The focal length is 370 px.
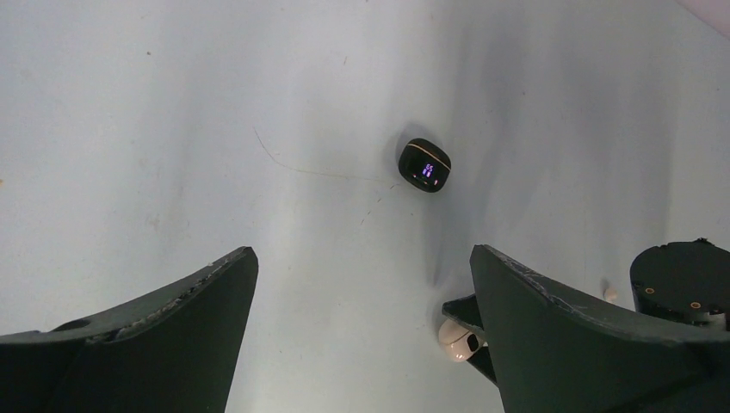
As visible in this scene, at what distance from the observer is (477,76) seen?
1.365ft

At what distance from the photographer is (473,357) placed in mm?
375

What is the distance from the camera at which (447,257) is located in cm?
39.5

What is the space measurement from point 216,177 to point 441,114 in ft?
0.768

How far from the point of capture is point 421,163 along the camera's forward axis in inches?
14.04

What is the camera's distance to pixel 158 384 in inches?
3.22

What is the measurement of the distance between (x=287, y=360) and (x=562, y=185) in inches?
15.24

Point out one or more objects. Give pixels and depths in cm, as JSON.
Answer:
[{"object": "black case", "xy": [424, 165], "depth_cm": 35.8}]

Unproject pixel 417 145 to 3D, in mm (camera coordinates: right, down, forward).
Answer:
(48, -59, 357)

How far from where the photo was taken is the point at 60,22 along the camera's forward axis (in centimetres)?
26.1

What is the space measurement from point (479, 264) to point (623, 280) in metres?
0.509

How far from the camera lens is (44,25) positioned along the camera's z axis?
0.845 feet

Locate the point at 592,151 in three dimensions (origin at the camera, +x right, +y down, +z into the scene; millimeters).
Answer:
(303, -74, 496)

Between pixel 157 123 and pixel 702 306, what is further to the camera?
pixel 157 123

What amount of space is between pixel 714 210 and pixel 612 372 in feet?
2.557

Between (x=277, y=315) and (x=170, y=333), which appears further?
(x=277, y=315)

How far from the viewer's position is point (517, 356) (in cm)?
10.1

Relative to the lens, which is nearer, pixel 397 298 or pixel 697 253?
pixel 697 253
